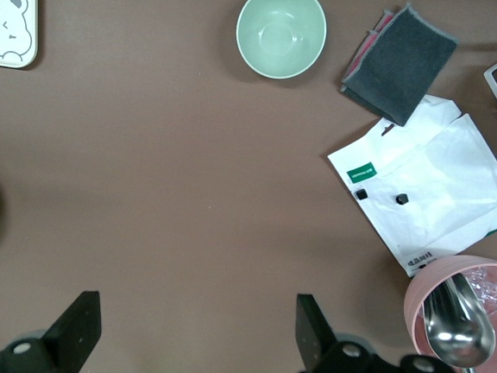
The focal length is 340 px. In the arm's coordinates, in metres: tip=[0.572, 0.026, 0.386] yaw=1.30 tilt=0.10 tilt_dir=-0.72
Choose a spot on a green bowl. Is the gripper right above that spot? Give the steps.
Green bowl: pixel (281, 27)
Going straight down, the gripper lands at: (224, 167)
Offset right in the picture: about 0.087 m
Offset up in the picture: about 0.208 m
Picture right, in the arm's axes = (cos(yaw), sin(yaw)) = (cos(1.30), sin(1.30)) = (0.267, 0.964)
Picture up, in the arm's axes = (-sin(yaw), cos(yaw)) = (-0.964, 0.267)
Move = offset right * picture right + offset up * picture up = 0.087 * (0.267, 0.964) + 0.208 * (-0.964, 0.267) = (-0.177, 0.139) m
Goal = tip + move = (0.572, 0.026) + (-0.177, 0.139) = (0.395, 0.165) m
Distance to move = sqrt((-0.177)^2 + 0.139^2) = 0.225 m
Lined up (within 0.02 m)? 0.225 >= 0.02, so no
